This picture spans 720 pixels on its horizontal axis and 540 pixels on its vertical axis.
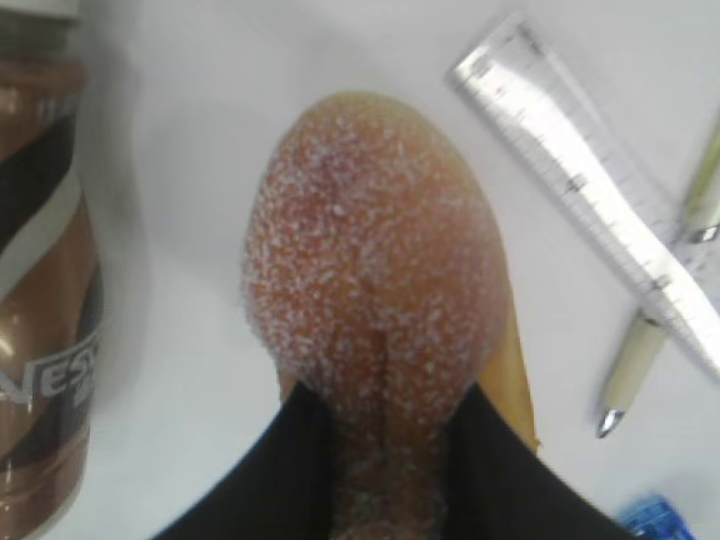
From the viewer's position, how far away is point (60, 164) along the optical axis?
0.496ft

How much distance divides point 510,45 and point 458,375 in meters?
0.120

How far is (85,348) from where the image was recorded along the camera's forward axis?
17.2cm

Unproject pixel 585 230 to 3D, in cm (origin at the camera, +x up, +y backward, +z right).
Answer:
(1.3, -20.9, 7.7)

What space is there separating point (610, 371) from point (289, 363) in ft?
0.592

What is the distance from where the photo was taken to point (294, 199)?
0.325 feet

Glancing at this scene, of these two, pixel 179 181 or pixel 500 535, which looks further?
pixel 179 181

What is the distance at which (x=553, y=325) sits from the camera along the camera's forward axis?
227 mm

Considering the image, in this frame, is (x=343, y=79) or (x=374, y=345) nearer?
(x=374, y=345)

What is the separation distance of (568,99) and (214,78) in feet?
0.350

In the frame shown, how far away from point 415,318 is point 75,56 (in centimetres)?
10.9

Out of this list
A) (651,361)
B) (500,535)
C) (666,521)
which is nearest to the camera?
(500,535)

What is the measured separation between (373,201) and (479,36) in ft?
0.345

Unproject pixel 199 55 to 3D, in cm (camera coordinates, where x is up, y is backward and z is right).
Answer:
(6.0, -17.4, -4.5)

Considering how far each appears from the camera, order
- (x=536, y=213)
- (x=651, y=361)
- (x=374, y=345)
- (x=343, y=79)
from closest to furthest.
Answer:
(x=374, y=345), (x=343, y=79), (x=536, y=213), (x=651, y=361)

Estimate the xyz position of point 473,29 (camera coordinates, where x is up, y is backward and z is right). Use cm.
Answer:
(7.0, -17.7, 3.3)

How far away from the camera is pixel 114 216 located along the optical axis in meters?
0.194

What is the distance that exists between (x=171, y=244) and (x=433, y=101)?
94 millimetres

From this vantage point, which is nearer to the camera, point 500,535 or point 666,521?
point 500,535

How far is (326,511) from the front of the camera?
10.3 cm

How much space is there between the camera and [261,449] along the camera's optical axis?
8.9cm

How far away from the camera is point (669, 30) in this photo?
0.182 m

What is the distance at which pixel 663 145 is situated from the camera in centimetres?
19.9
